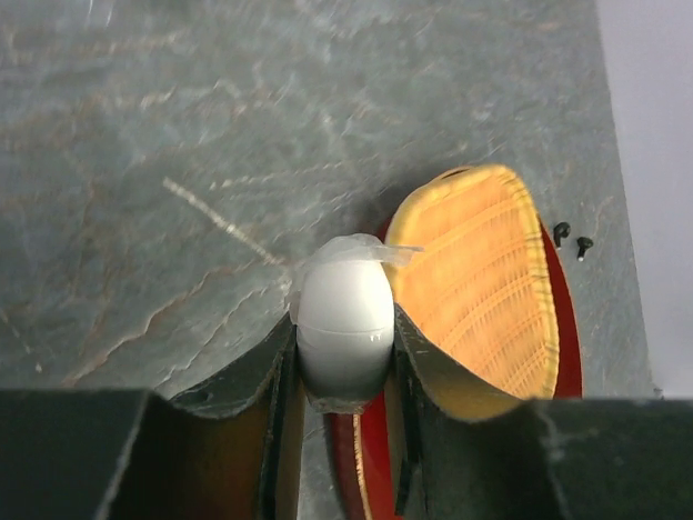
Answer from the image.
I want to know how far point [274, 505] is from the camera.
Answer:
Approx. 7.1 cm.
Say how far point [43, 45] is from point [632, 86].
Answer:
Approx. 83.5 cm.
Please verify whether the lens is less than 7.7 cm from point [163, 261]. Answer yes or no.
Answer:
No.
